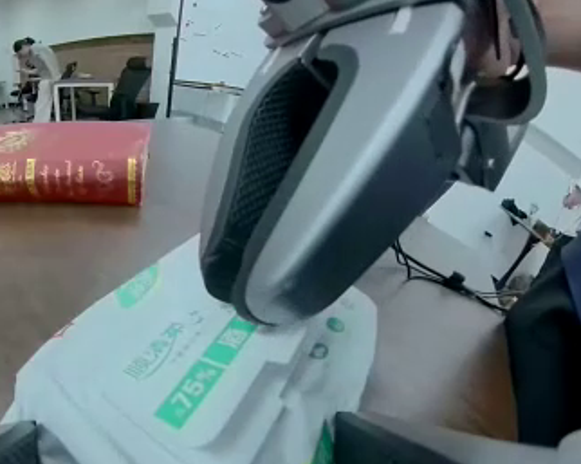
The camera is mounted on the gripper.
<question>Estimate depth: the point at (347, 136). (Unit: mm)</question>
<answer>The camera is 79 mm from the point at (347, 136).</answer>
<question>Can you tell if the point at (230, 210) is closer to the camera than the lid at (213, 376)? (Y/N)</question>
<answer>N</answer>
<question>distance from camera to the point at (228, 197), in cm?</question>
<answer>11.6 cm, roughly.</answer>
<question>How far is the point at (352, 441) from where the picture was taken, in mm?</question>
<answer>The point at (352, 441) sits about 72 mm away.</answer>
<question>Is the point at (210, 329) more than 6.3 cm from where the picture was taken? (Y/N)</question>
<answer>Y</answer>
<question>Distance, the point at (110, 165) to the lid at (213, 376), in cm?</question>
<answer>Roughly 21.8 cm.</answer>
